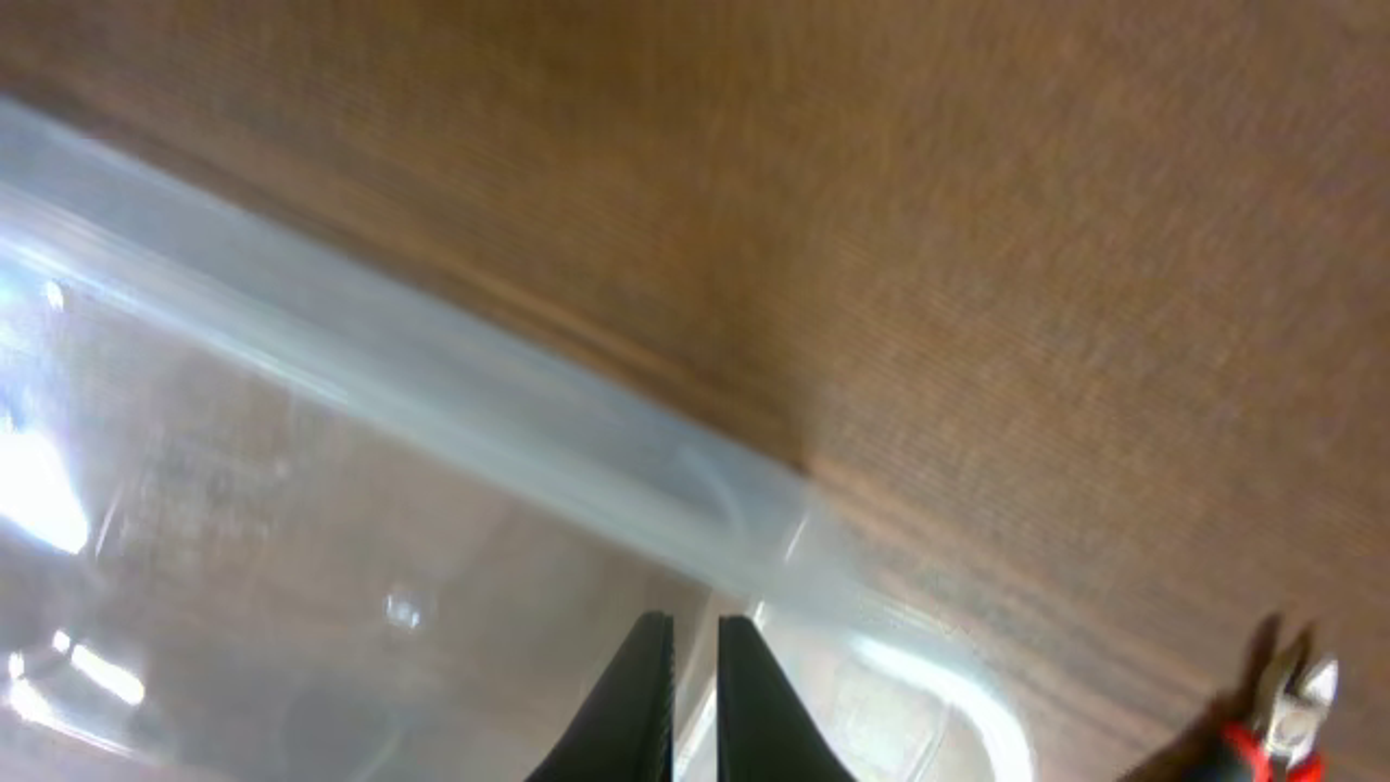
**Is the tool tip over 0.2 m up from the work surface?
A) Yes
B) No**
B)

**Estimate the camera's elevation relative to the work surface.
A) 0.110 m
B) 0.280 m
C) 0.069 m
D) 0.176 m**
D)

